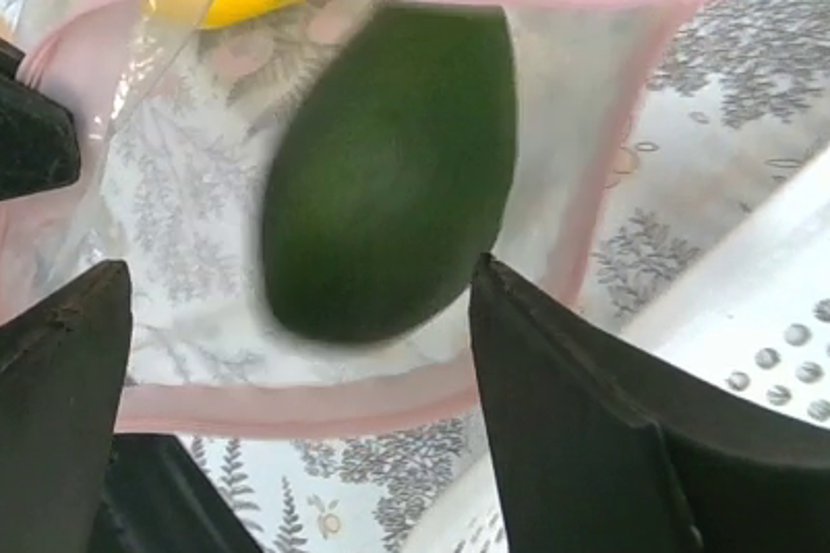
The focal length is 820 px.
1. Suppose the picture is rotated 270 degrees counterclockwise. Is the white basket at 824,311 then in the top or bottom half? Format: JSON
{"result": "bottom"}
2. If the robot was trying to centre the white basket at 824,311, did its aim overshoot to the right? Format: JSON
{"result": "no"}
